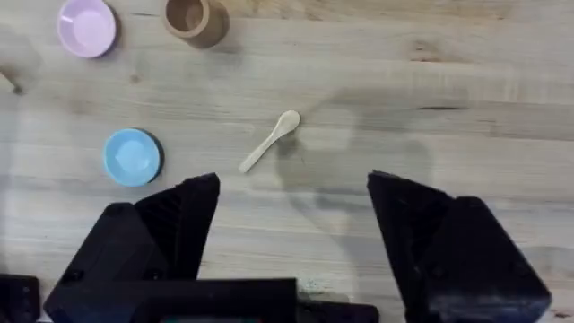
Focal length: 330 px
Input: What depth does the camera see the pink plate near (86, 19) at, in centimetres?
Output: 43.2 cm
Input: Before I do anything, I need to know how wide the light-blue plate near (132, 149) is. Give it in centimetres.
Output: 8.2 cm
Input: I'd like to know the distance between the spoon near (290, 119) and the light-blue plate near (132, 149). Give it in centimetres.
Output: 22.0 cm
